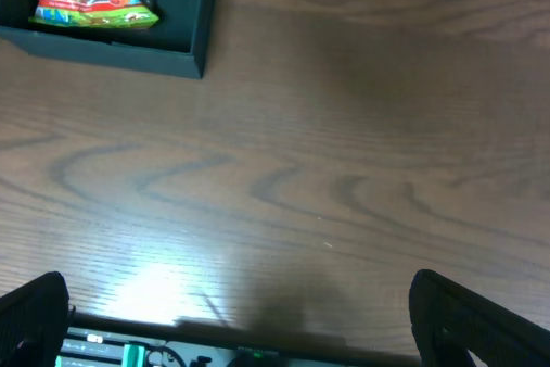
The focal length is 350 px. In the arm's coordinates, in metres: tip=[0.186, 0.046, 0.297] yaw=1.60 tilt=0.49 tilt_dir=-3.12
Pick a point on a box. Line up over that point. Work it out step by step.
Box: pixel (165, 53)
Going straight down, the gripper lands at: (234, 216)
Error right in the picture ≈ -0.067 m
Error up in the picture ≈ 0.162 m
Picture right, in the arm's axes = (cos(yaw), sin(yaw)) = (cos(1.60), sin(1.60)) = (-0.029, 1.000)
Picture up, in the arm's axes = (-sin(yaw), cos(yaw)) = (-1.000, -0.029)
Move = error right × picture right + error up × picture up = -0.067 × (-0.029, 1.000) + 0.162 × (-1.000, -0.029) = (-0.160, -0.072) m
New position = tip + move = (0.186, 0.046) + (-0.160, -0.072) = (0.026, -0.026) m
Distance to move = √((-0.160)² + (-0.072)²) = 0.175 m
Lined up before the move (within 0.02 m)? 0.175 ≥ 0.02, so no
